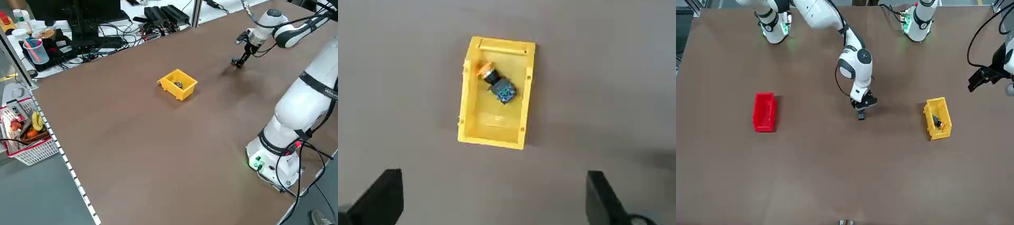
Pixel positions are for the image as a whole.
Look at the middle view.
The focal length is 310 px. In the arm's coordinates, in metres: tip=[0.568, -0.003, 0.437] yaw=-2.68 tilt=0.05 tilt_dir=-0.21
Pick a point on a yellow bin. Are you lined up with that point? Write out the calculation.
Yellow bin: pixel (466, 110)
Going straight down, the gripper lands at: (522, 79)
Offset right in the image ~ -0.094 m
Offset up in the image ~ -0.048 m
Image right, in the arm's axes = (cos(yaw), sin(yaw)) = (cos(-2.68), sin(-2.68)) = (-0.895, -0.445)
Image up, in the arm's axes = (-sin(yaw), cos(yaw)) = (0.445, -0.895)
Move = offset right * image right + offset up * image up = -0.094 * (-0.895, -0.445) + (-0.048) * (0.445, -0.895) = (0.063, 0.085) m
Goal = tip + move = (0.568, -0.003) + (0.063, 0.085) = (0.631, 0.082) m
Length of the move = sqrt(0.063**2 + 0.085**2) = 0.106 m
Lined up (within 0.02 m)? 0.106 >= 0.02, so no
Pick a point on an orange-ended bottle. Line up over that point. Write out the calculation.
Orange-ended bottle: pixel (495, 82)
Going straight down, the gripper lands at: (522, 79)
Offset right in the image ~ -0.049 m
Offset up in the image ~ -0.005 m
Image right, in the arm's axes = (cos(yaw), sin(yaw)) = (cos(-2.68), sin(-2.68)) = (-0.895, -0.445)
Image up, in the arm's axes = (-sin(yaw), cos(yaw)) = (0.445, -0.895)
Move = offset right * image right + offset up * image up = -0.049 * (-0.895, -0.445) + (-0.005) * (0.445, -0.895) = (0.042, 0.026) m
Goal = tip + move = (0.568, -0.003) + (0.042, 0.026) = (0.610, 0.023) m
Length of the move = sqrt(0.042**2 + 0.026**2) = 0.049 m
Lined up before moving (within 0.02 m)? 0.049 >= 0.02, so no
